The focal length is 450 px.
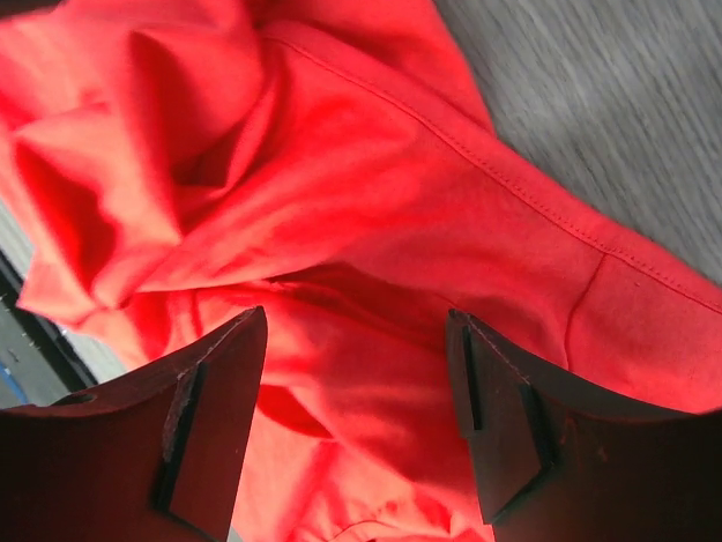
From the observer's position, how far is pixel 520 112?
136 mm

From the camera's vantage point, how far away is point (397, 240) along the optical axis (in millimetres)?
150

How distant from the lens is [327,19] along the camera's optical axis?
0.442 feet

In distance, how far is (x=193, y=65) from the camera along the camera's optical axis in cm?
11.7

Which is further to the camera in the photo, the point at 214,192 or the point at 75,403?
the point at 214,192

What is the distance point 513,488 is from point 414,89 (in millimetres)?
108

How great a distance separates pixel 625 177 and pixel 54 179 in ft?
0.591

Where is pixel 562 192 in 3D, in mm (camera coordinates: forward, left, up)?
(136, -61, 24)

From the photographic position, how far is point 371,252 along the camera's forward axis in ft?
0.501

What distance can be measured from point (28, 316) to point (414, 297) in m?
0.303

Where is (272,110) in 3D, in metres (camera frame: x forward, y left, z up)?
(0.139, 0.027, 0.049)

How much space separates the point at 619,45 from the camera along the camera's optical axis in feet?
0.394

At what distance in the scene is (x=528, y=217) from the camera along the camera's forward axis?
14.1cm

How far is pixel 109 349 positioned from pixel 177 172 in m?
0.185

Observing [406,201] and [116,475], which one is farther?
[406,201]

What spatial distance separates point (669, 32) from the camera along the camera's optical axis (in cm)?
11.5

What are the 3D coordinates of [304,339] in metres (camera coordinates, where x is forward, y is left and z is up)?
(0.162, 0.020, -0.024)

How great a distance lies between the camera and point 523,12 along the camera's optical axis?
126 millimetres

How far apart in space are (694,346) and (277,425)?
6.09 inches

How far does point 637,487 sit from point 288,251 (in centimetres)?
12.0

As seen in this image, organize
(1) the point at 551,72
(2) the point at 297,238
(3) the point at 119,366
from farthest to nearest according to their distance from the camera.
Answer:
1. (3) the point at 119,366
2. (2) the point at 297,238
3. (1) the point at 551,72

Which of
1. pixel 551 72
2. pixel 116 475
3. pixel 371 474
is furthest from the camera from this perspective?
pixel 371 474

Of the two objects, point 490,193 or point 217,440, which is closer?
point 217,440
